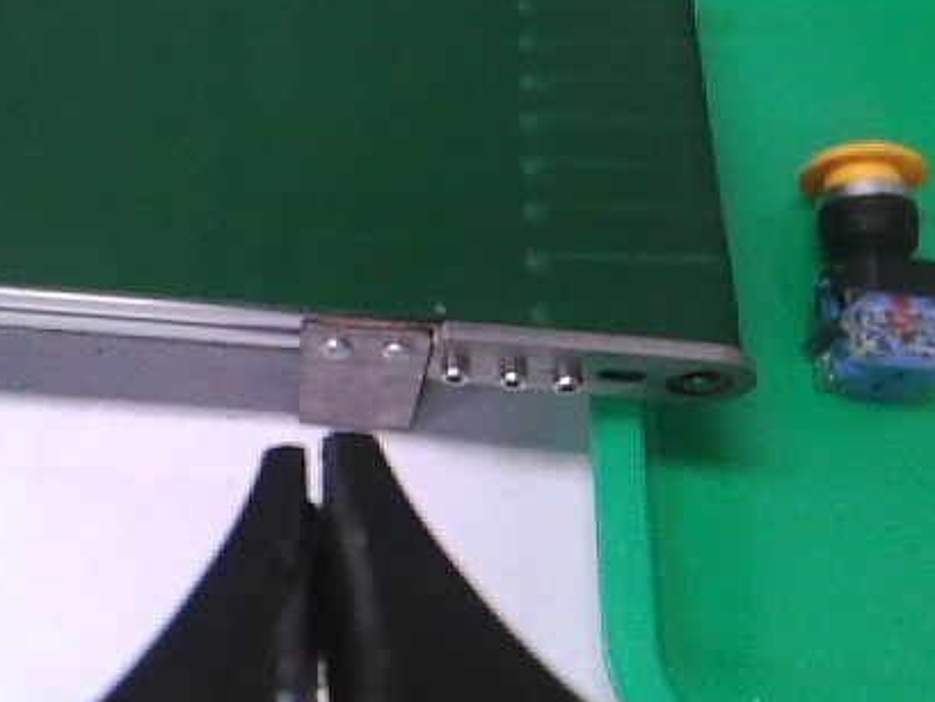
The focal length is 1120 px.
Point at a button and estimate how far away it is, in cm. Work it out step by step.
Position in the image: (878, 273)
Edges: (877, 142), (888, 398)
Apparent span = sqrt((888 - 877)^2 + (398 - 142)^2) = 256 px
Real span: about 7.4 cm
Distance = focal length * real span / apparent span = 1120 * 7.4 / 256 = 32.4 cm
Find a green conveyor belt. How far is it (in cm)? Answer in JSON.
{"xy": [138, 88], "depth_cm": 30.3}
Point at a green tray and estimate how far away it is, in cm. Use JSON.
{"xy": [869, 613], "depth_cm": 30.5}
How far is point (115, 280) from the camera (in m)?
0.279
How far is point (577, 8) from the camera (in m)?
0.320
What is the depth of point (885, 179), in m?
0.331
